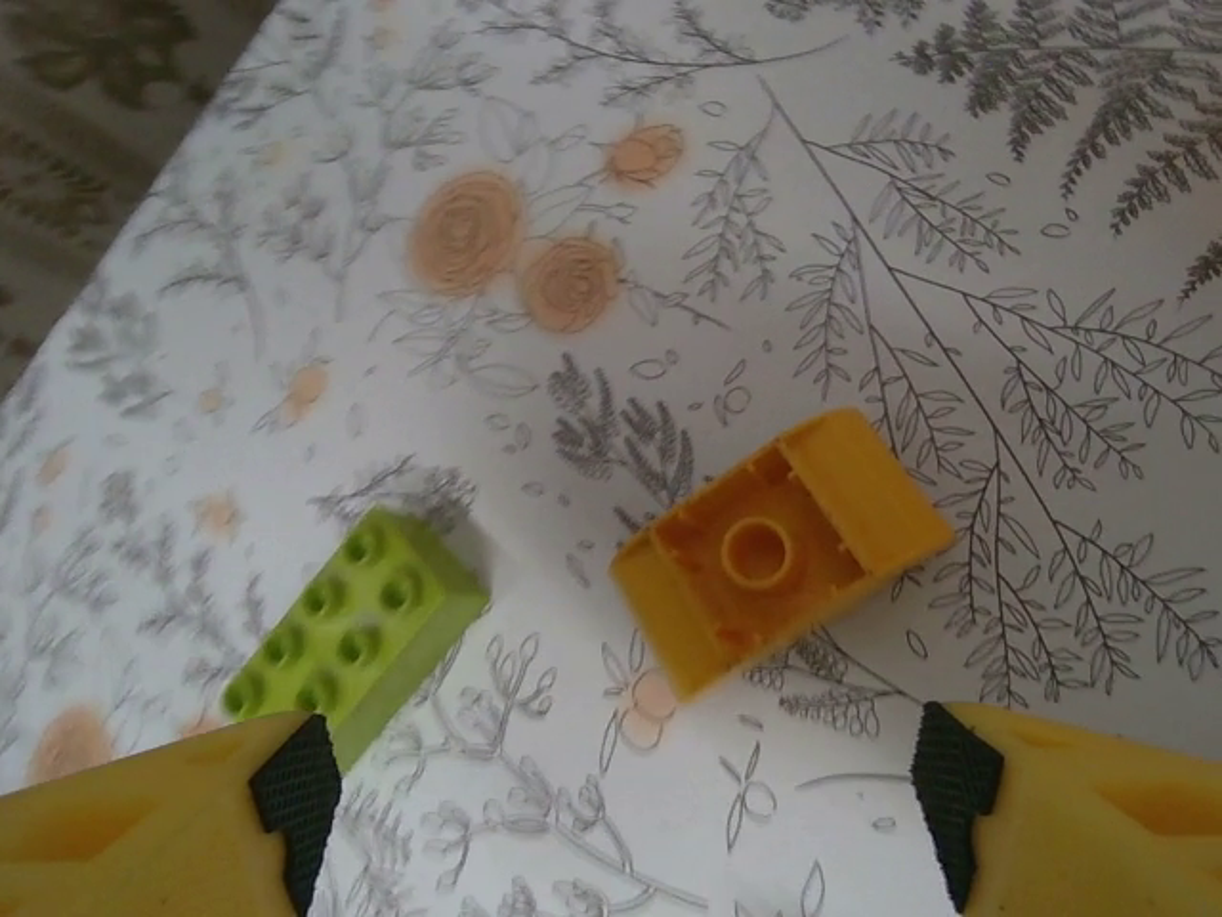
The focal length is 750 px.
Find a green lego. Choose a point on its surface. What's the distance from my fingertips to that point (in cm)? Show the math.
Where the fingertips would meet: pixel (626, 742), depth ≈ 9.3 cm
Green lego: pixel (392, 600), depth ≈ 16.9 cm
Forward = object depth − fingertip depth = 16.9 − 9.3 = 7.6 cm
Right of the fingertips ≈ -5.2 cm
Down from the fingertips ≈ -0.3 cm
Distance = √(forward² + right² + down²) = √(7.6² + (-5.2)² + (-0.3)²) = 9.2 cm
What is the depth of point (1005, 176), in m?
0.158
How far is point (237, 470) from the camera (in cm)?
22.7
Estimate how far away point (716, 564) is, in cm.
14.3
